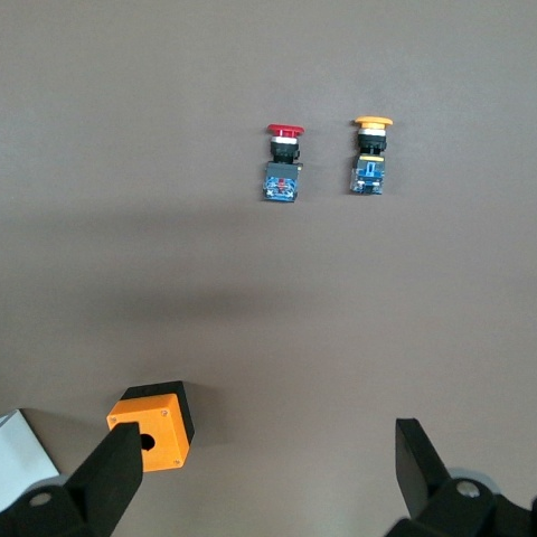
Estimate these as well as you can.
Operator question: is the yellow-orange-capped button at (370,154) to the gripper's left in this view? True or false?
false
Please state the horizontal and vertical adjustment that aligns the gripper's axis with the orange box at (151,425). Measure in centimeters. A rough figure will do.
left 15 centimeters; down 15 centimeters
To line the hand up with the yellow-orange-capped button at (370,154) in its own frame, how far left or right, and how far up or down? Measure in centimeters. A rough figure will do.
right 9 centimeters; up 14 centimeters
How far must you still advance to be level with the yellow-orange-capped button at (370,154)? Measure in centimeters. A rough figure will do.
29 centimeters
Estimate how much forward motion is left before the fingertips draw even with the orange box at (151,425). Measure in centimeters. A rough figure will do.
30 centimeters
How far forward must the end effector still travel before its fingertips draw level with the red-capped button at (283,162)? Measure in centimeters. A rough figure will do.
30 centimeters
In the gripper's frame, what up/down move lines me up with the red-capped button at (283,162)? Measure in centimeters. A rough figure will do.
up 14 centimeters
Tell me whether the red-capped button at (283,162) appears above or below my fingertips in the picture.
above
